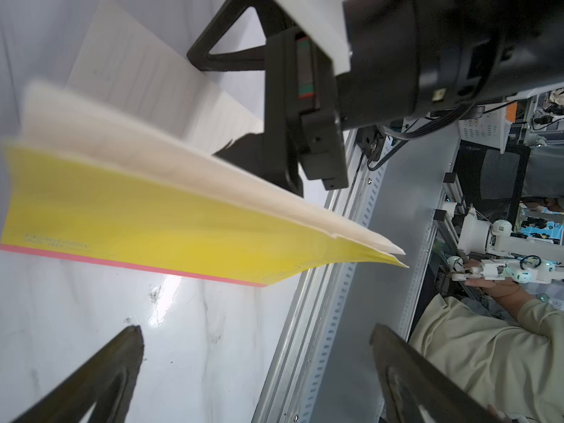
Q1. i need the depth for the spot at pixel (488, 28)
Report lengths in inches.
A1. 3.7

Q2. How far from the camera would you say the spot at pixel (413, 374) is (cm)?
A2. 7.7

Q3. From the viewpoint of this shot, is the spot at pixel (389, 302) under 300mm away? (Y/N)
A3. N

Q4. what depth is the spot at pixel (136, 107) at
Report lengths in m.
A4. 0.148

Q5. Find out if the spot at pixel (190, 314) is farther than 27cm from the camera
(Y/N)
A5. N

